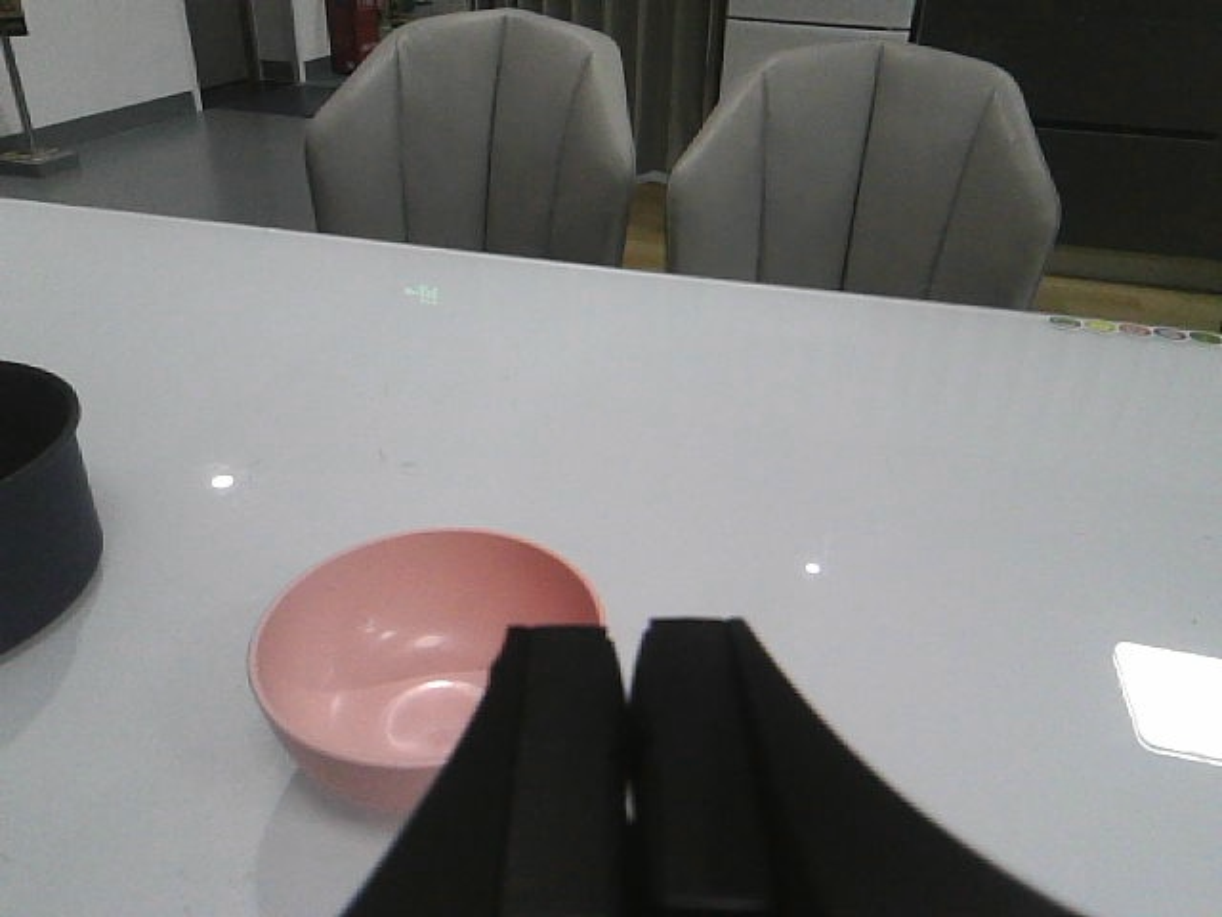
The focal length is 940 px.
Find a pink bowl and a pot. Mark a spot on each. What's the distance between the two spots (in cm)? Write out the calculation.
Pink bowl: at (424, 660), depth ≈ 41.0 cm
Pot: at (42, 503), depth ≈ 41.2 cm
Offset in the image plane ≈ 17.9 cm
Depth offset = 41.2 - 41.0 = 0.2 cm
Distance = √(offset in the image plane² + depth offset²) = √(17.9² + 0.2²) = 17.9 cm
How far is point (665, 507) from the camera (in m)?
0.547
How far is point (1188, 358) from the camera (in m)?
0.748
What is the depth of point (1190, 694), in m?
0.430
